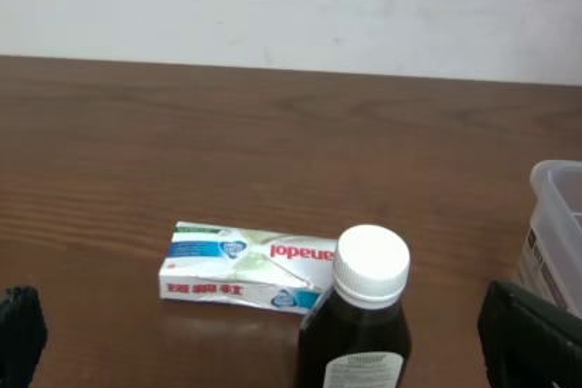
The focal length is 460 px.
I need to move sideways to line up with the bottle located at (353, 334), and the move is 4.3 cm right.
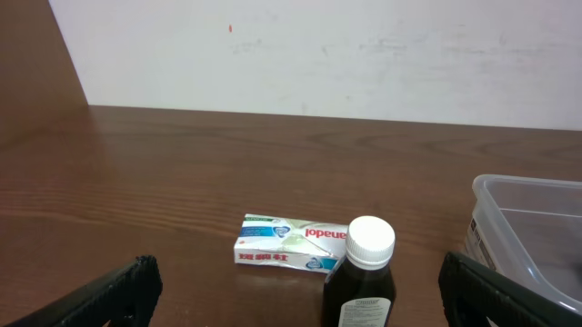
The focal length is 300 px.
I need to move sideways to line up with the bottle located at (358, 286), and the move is 4.3 cm right.
